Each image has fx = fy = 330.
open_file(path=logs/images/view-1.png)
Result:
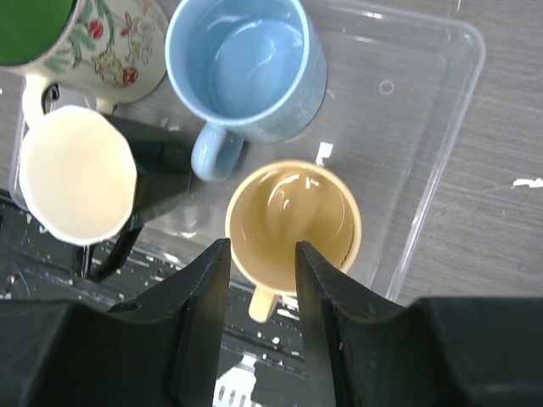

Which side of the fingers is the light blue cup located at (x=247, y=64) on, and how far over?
Left by 1.4 cm.

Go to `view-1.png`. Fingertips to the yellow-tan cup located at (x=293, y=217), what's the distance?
13.5 cm.

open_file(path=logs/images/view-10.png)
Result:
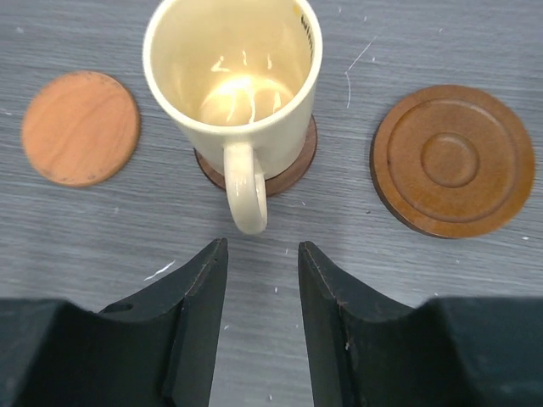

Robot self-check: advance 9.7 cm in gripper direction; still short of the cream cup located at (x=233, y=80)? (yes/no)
Yes.

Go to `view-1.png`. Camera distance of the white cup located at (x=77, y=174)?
22.3 cm.

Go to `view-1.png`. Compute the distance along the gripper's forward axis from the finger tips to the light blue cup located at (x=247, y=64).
18.7 cm.

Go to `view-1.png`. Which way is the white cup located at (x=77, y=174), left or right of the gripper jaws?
Left.

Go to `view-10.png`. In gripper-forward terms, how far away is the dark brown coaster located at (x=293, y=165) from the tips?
9.1 cm.

